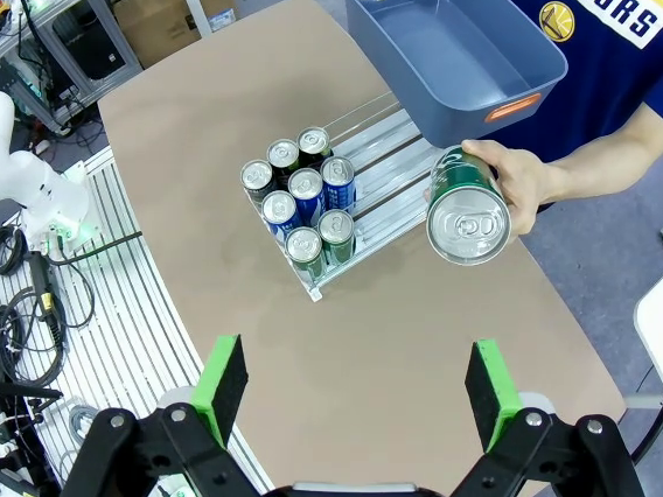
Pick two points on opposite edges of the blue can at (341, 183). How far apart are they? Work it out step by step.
Physical size ~ 4.4 cm
Edges: (324, 185), (353, 182)
Size in the image = sqrt((353 - 324)**2 + (185 - 182)**2) = 29 px
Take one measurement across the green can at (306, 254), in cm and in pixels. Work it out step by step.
Physical size ~ 4.6 cm
Edges: (292, 261), (321, 247)
Size in the image = sqrt((321 - 292)**2 + (261 - 247)**2) = 32 px
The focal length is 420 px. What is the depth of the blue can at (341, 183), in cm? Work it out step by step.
Distance = focal length * physical size / size in the image = 420 * 4.4 / 29 = 63.7 cm
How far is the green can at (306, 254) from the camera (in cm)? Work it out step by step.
Distance = focal length * physical size / size in the image = 420 * 4.6 / 32 = 60.4 cm
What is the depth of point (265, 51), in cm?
89.3
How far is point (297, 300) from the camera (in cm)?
70.5
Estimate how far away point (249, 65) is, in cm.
88.0
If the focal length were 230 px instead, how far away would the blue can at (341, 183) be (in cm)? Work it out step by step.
Distance = focal length * physical size / size in the image = 230 * 4.4 / 29 = 34.9 cm
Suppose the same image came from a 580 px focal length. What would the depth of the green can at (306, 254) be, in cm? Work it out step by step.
Distance = focal length * physical size / size in the image = 580 * 4.6 / 32 = 83.4 cm
